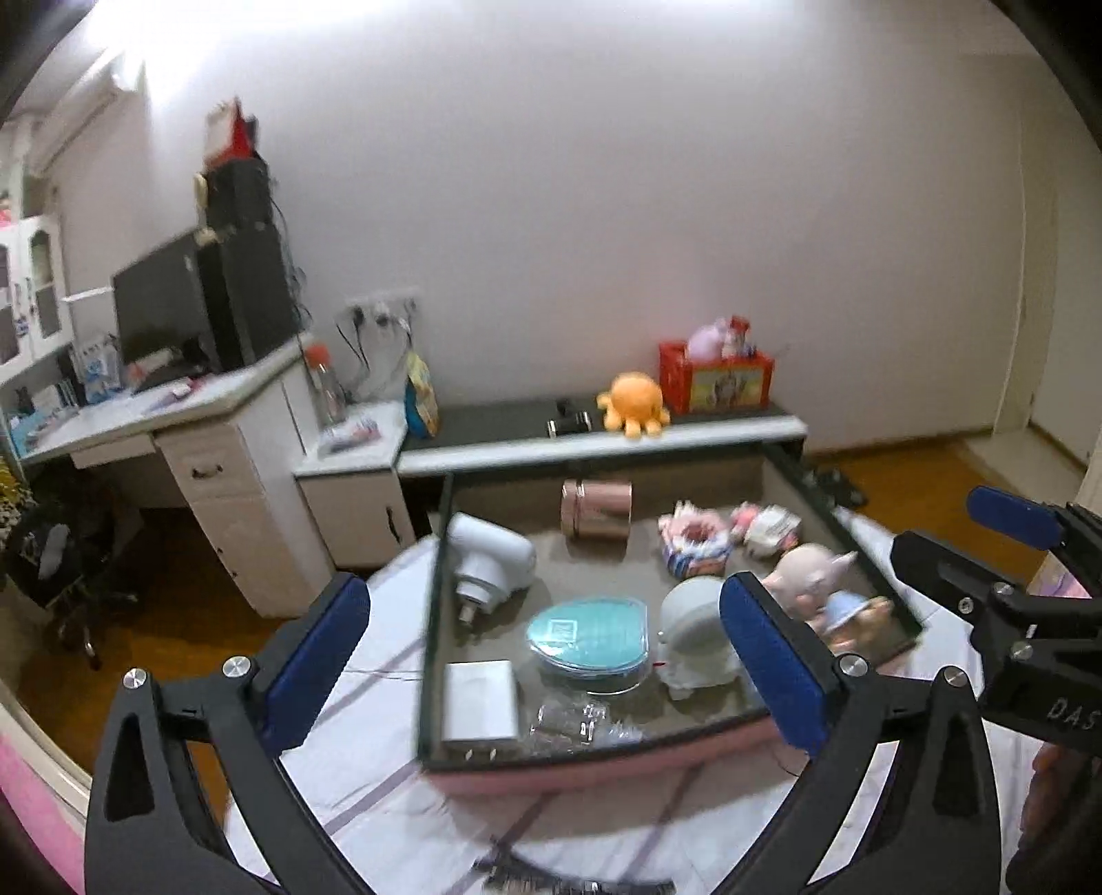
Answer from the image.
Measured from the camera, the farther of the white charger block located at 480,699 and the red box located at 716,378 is the red box.
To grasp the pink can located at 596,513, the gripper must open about 0.052 metres.
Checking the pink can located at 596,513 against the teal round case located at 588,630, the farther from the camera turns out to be the pink can.
